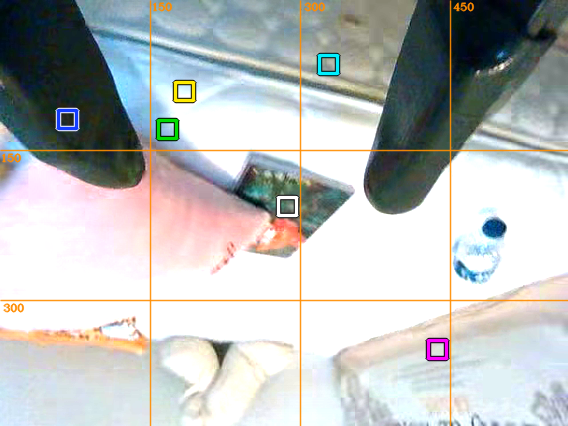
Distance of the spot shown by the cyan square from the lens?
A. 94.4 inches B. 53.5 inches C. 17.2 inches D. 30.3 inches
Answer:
C
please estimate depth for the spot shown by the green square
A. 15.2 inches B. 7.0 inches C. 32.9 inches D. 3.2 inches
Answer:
A
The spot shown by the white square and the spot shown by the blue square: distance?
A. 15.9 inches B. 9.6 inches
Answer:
A
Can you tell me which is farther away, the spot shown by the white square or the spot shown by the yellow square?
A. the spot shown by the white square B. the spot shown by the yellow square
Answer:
A
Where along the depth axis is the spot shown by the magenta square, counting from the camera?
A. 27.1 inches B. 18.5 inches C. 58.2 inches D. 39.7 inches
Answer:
D
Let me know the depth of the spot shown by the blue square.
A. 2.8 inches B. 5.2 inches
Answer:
A
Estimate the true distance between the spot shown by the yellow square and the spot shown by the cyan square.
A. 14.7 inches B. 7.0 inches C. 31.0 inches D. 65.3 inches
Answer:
B
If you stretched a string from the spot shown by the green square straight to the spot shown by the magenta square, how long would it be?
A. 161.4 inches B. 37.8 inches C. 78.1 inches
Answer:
B
